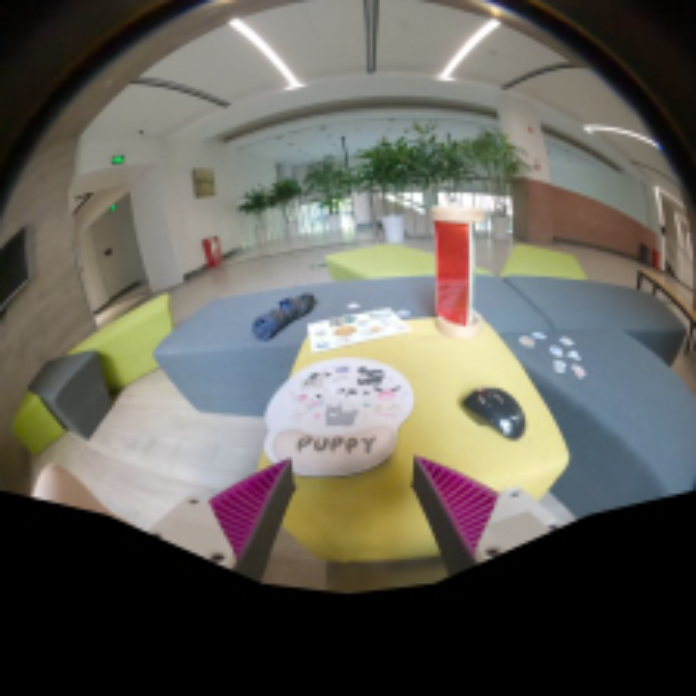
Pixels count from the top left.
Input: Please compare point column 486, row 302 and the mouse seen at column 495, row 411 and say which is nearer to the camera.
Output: the mouse seen at column 495, row 411
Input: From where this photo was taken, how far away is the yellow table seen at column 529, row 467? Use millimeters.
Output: 245 millimetres
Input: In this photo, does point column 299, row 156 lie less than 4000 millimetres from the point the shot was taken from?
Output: no
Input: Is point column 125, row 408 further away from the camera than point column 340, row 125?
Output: no
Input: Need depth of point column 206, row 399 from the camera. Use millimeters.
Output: 954 millimetres
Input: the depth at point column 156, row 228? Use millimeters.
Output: 3535 millimetres
